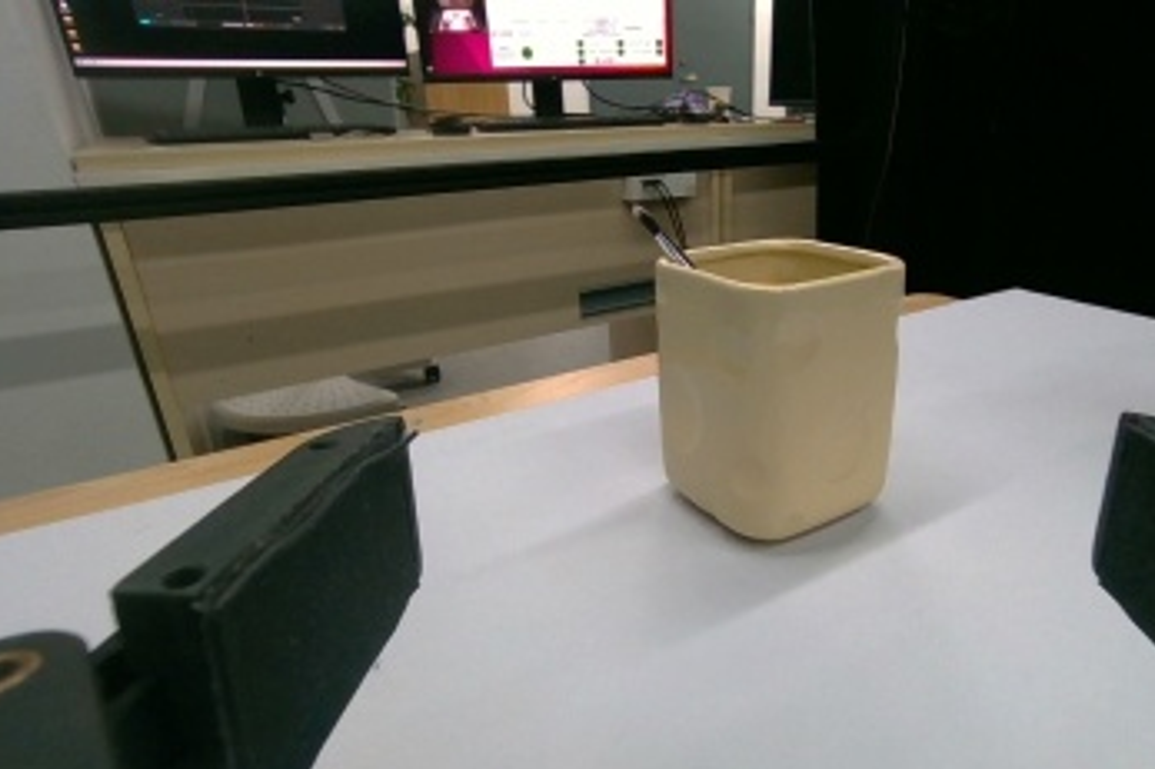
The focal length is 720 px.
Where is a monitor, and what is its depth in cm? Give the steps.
Position in the image: (544, 41)
Edges: (421, 58), (670, 58)
Span in pixels = 670 - 421 = 249 px
Actual span ~ 58.7 cm
Depth = focal length * actual span / span in pixels = 720 * 58.7 / 249 = 169.7 cm
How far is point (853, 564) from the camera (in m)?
0.287
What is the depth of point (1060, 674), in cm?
22.8
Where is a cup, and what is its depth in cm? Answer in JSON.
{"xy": [777, 317], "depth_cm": 25.6}
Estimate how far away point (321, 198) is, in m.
0.969
